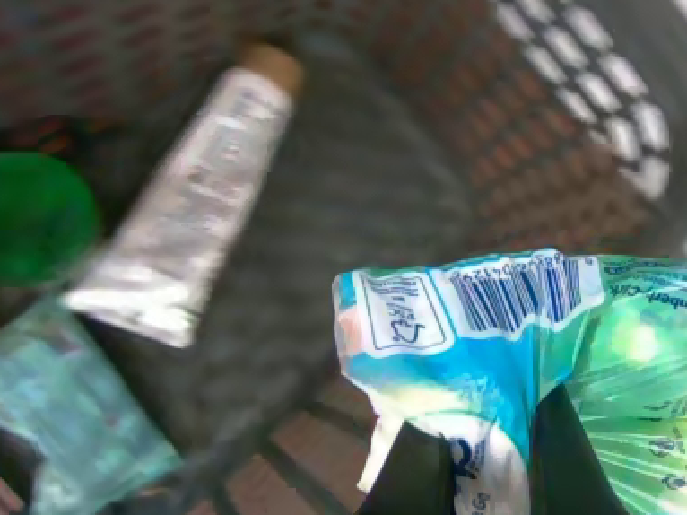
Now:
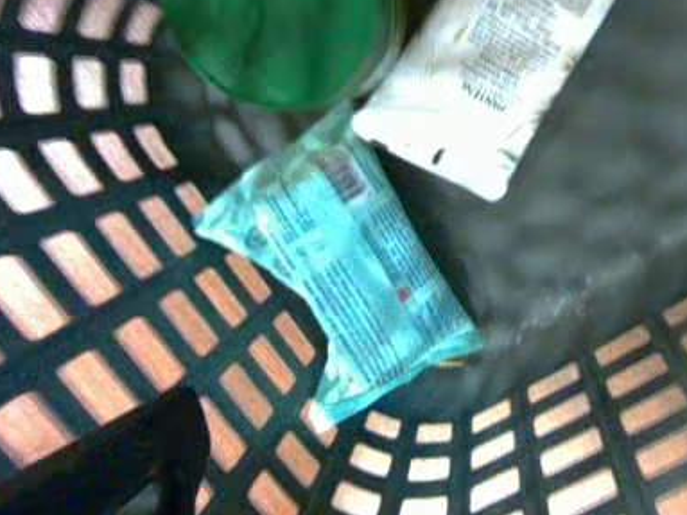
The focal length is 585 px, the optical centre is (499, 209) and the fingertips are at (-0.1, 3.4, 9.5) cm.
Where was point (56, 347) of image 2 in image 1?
out of view
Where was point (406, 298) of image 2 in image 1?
[114, 424]
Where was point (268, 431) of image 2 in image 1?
out of view
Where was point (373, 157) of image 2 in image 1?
[81, 323]
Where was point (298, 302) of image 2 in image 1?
[16, 441]
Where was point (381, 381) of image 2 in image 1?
[95, 491]
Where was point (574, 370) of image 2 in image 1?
[260, 457]
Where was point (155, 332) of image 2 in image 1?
out of view
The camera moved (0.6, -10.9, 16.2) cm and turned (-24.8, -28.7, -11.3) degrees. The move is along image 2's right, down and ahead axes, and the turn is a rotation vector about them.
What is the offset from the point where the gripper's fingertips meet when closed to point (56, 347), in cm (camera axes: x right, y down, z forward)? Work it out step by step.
Match in image 1: out of view, so can't triangulate
Depth by eye ≈ 16.8 cm
Right of the camera ≈ -12.9 cm
Down from the camera ≈ 4.0 cm
Offset = (right, down, depth) - fingertips = (-12.9, 4.0, 16.8) - (-0.1, 3.4, 9.5) = (-12.8, 0.6, 7.3) cm
Between the fingers? no
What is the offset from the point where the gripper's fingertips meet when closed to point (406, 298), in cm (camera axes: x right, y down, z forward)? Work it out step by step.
Match in image 1: (114, 424)
Lens distortion: small
Without the rotation = (114, 424) rotated by (24.8, 28.7, 11.3) degrees = (455, 108)
Shift in y = 108 - 298 = -190 px
Pixels from centre = 108 - 209 = -101 px
Depth = (focal length · move down - pixels from centre · move ahead) / shift = (585 · (-10.9) - (-101) · 16.2) / (-190) = (-6376.5 - (-1636.2)) / (-190) = -4740.3 / (-190) = 24.9 cm
Right of the camera = (x - centre x) · depth / focal length = (406 - 499) · 24.9 / 585 = -4.0 cm
Down from the camera = (y - centre y) · depth / focal length = (298 - 209) · 24.9 / 585 = 3.8 cm
Offset = (right, down, depth) - fingertips = (-4.0, 3.8, 24.9) - (-0.1, 3.4, 9.5) = (-3.9, 0.4, 15.4) cm
Between the fingers? no
